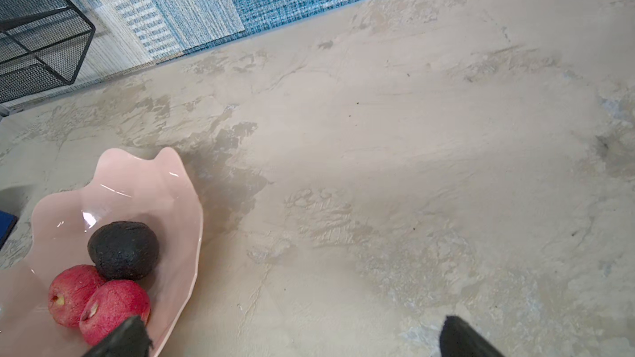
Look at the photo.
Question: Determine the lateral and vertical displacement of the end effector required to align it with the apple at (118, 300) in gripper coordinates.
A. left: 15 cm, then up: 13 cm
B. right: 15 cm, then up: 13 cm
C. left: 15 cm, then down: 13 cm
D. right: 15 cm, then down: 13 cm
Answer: C

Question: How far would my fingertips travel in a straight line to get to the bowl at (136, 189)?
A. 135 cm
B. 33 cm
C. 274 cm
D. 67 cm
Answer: B

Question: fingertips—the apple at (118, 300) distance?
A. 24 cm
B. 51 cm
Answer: A

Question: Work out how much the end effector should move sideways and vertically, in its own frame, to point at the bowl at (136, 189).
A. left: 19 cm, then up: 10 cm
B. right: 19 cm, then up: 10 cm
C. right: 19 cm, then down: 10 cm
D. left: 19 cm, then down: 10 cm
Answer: D

